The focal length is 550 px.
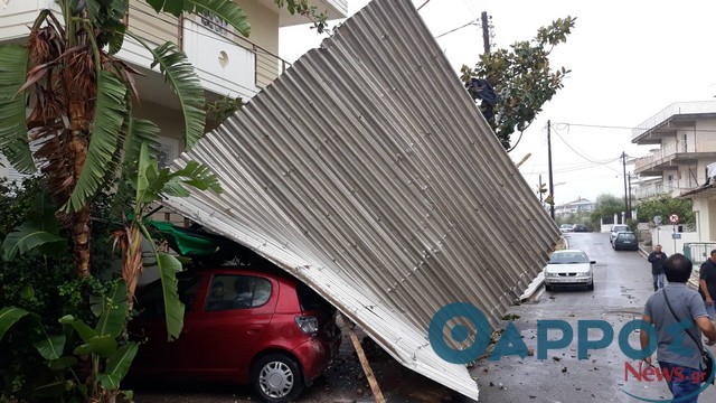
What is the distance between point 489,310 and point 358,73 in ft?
11.6

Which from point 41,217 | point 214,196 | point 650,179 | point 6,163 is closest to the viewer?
point 41,217

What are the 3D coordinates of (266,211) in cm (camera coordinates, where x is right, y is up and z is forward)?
(-113, -12, 684)

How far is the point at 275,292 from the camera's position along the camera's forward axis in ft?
20.8

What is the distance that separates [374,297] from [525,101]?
6.55 meters

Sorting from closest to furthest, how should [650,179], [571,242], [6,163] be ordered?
[6,163] → [571,242] → [650,179]

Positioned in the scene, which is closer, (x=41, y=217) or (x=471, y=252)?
(x=41, y=217)

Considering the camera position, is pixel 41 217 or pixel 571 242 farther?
pixel 571 242

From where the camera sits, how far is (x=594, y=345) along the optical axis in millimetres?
9469

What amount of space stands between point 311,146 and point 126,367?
3367mm

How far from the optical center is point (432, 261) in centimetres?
694

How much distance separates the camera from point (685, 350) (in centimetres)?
455

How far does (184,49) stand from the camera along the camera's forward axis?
1023 cm

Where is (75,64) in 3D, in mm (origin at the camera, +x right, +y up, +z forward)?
(-2497, 1212, 4859)

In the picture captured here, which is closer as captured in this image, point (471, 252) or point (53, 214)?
point (53, 214)

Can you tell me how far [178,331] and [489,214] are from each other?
4.22 meters

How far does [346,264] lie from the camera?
22.2 ft

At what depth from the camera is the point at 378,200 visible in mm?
6926

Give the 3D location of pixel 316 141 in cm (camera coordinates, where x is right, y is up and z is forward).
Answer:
(-53, 76, 700)

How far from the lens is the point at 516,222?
7344 mm

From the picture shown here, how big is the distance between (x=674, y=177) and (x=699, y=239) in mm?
22604

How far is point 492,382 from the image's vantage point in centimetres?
734

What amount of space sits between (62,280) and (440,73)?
499 cm
